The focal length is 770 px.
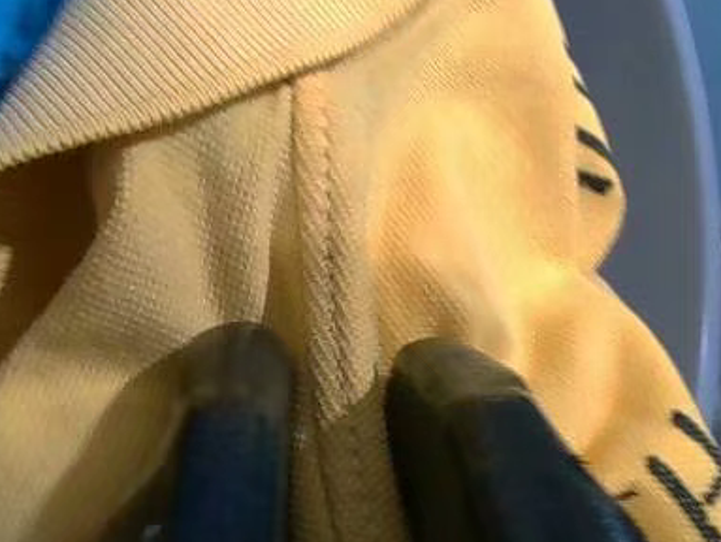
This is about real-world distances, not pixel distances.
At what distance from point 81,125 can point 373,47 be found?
0.04 m

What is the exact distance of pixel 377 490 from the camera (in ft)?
0.28

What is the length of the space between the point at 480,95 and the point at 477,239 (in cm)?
2.9

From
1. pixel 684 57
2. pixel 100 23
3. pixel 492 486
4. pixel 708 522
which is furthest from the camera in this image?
pixel 684 57

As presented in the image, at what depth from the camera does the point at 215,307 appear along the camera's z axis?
0.10m

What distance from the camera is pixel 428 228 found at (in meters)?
0.11

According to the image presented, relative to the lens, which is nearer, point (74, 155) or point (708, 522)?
point (74, 155)

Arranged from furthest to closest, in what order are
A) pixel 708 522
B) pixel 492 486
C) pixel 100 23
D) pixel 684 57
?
pixel 684 57, pixel 708 522, pixel 100 23, pixel 492 486

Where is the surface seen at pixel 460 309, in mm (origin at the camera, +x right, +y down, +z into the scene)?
(14, 5, 106)

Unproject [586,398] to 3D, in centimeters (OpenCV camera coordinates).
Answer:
(3.8, 2.2, 13.3)

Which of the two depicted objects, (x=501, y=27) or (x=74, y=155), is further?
(x=501, y=27)

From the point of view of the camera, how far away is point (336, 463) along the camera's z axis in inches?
3.39

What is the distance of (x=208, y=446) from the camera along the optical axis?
0.228 feet

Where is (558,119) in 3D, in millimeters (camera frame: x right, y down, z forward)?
(35, -26, 140)

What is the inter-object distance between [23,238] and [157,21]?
0.03 meters

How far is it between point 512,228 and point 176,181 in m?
0.06

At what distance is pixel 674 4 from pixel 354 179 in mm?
174

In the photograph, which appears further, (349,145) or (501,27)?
(501,27)

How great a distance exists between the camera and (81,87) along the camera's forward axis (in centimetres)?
8.7

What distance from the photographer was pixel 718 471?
129 mm

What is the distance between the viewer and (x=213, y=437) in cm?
7.1

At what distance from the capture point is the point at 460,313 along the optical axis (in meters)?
0.11
